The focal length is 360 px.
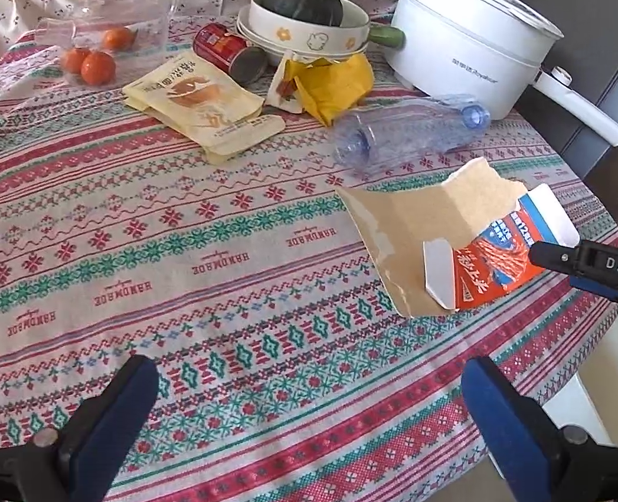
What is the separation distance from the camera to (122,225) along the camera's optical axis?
0.242m

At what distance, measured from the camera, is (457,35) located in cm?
35.2

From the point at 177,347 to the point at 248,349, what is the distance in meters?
0.044

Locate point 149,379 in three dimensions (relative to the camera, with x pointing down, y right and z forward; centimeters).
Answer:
(3.9, -4.8, 9.8)

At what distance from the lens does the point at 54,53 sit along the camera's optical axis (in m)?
0.337

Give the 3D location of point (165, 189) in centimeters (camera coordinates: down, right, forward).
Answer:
(-4.9, -11.3, 26.9)

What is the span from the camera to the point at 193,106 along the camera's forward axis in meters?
0.313

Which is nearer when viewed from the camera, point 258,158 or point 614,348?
point 258,158

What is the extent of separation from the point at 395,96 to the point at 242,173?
25.1 cm

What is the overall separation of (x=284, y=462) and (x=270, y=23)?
16.23 inches

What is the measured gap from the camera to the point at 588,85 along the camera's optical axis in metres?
0.471

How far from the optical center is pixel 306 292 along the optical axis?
0.246m

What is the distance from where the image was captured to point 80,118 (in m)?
0.295

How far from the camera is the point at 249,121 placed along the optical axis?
32.1 cm

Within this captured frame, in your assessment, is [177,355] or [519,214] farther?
[519,214]

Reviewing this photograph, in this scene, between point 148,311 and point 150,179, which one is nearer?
point 148,311

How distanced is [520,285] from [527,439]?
267 mm

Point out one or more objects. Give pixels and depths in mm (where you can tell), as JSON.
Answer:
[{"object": "beige snack pouch", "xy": [199, 107], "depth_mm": 316}, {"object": "dark squash", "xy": [303, 13], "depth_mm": 337}, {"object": "yellow wrapper", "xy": [333, 84], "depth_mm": 344}, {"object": "empty clear plastic bottle", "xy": [406, 134]}, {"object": "patterned tablecloth", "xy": [182, 263], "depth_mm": 237}, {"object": "red can", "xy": [229, 54], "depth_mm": 337}]
